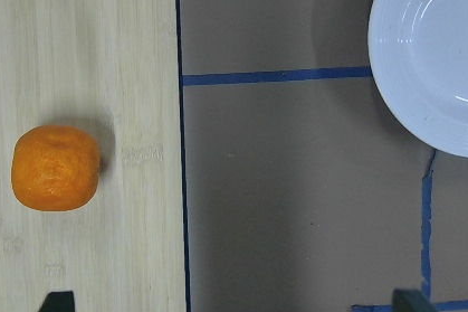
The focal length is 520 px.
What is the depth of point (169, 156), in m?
0.482
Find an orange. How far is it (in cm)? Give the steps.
Pixel: (54, 168)
Opposite edges: (11, 168), (101, 168)
Span in pixels = 101 - 11 = 90 px
Physical span ~ 7.4 cm
Depth = focal length * physical span / span in pixels = 520 * 7.4 / 90 = 42.8 cm
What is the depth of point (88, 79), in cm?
46.9
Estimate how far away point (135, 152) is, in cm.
47.8
